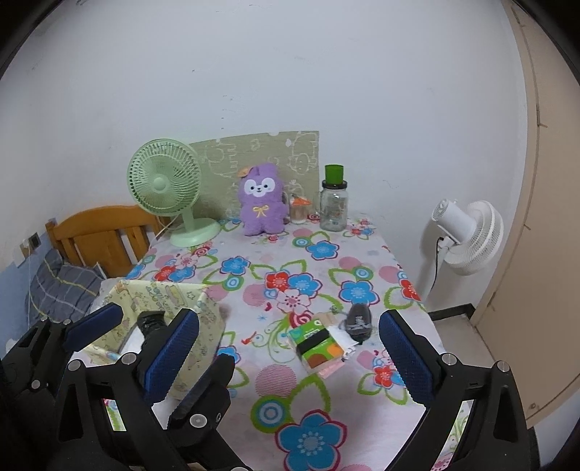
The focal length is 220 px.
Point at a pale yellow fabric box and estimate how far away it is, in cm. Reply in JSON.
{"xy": [163, 290], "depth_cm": 32.4}
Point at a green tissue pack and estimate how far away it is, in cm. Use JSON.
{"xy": [315, 341], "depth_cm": 29.4}
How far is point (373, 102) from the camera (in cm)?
56.7
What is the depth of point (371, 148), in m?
0.648
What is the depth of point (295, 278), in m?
0.474
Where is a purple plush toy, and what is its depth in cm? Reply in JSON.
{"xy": [259, 201], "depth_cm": 62.5}
